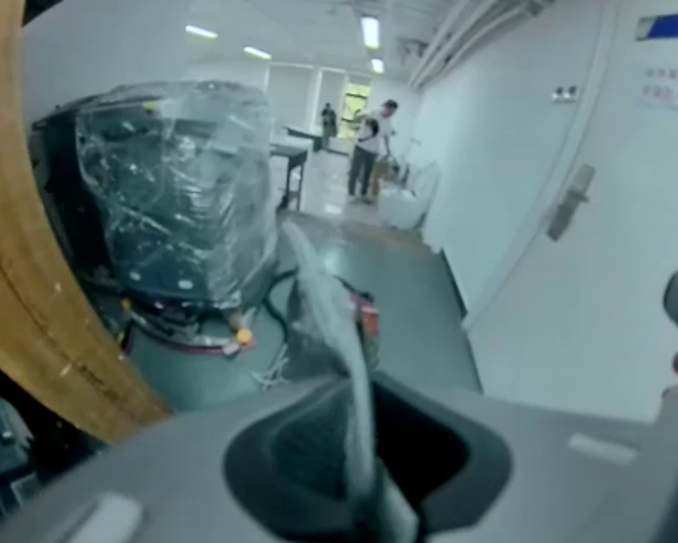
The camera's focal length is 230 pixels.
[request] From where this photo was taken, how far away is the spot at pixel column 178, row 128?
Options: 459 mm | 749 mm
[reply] 459 mm
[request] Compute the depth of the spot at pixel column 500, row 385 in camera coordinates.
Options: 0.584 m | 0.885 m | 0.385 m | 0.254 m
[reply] 0.885 m
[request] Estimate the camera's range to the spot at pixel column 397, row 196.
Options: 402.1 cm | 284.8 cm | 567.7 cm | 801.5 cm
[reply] 284.8 cm
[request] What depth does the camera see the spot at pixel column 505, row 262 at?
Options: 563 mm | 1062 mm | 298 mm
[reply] 1062 mm
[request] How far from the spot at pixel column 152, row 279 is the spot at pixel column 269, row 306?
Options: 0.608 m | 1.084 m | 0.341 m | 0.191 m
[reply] 0.608 m
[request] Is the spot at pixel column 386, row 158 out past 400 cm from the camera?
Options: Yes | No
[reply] No
